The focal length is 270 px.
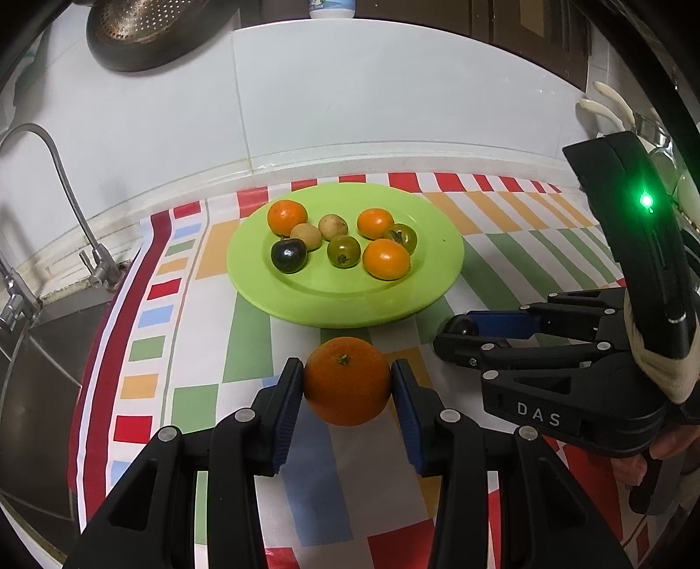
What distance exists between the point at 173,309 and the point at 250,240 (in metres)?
0.100

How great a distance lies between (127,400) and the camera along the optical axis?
145 millimetres

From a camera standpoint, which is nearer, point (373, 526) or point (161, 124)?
point (373, 526)

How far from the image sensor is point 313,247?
0.235 meters

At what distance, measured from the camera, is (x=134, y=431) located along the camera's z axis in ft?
0.423

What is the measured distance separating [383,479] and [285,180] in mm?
339

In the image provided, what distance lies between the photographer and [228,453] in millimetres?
58

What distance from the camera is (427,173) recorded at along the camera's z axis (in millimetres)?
354

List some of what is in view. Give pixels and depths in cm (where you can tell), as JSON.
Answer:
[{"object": "large orange", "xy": [347, 380], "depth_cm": 10.2}, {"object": "metal colander", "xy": [148, 31]}, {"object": "white tiled wall", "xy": [393, 88], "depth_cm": 27.1}, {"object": "dark plum", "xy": [288, 256], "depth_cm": 21.3}, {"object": "green plate", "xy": [262, 280], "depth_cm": 20.7}]

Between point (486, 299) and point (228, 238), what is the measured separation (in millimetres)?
272

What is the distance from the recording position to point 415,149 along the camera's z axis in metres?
0.341

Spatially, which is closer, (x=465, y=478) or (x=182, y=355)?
(x=465, y=478)

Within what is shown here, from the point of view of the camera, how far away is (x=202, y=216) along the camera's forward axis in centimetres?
31.0

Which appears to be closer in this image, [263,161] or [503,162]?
[263,161]

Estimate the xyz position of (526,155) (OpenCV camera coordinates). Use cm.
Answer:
(33.8, -26.7, 37.0)

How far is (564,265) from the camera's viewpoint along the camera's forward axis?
0.235 metres

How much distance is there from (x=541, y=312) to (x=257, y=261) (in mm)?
224

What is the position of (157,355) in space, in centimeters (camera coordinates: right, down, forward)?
(-15.4, 4.7, 17.5)
